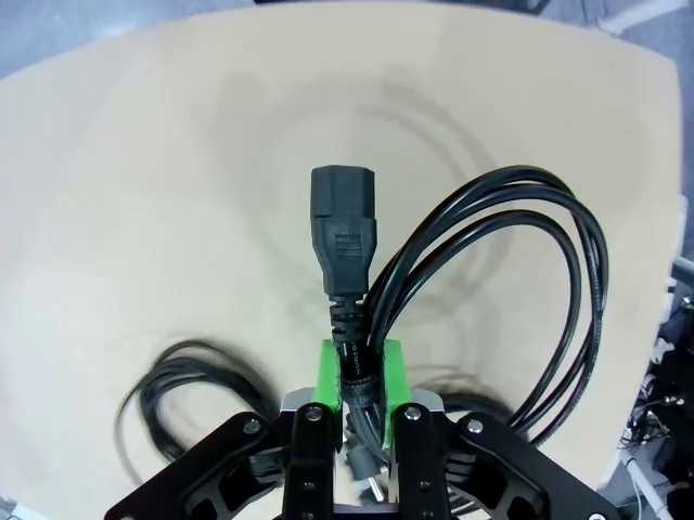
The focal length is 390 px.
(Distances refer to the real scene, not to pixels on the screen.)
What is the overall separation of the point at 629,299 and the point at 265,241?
28.3cm

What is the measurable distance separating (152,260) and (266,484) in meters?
0.21

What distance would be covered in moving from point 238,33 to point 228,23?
0.01m

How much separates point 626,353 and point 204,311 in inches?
13.55

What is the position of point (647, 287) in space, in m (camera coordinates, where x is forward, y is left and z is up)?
(0.253, -0.243, -0.015)

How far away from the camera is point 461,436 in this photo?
93mm

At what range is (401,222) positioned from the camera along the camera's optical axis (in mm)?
247

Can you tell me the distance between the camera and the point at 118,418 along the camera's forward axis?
30.8 cm

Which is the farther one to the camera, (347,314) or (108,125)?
(108,125)

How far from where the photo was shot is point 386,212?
24.6cm

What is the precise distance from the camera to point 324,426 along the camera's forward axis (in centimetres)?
9.7

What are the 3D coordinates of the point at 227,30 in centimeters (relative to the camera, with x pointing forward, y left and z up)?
(21.5, 8.0, 15.6)

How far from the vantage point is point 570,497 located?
0.07 metres

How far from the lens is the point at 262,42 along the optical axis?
0.22 metres

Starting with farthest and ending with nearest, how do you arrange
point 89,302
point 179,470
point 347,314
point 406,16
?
point 89,302
point 406,16
point 347,314
point 179,470

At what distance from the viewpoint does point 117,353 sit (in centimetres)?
28.6

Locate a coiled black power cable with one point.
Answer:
(488, 282)

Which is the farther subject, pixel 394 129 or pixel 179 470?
pixel 394 129
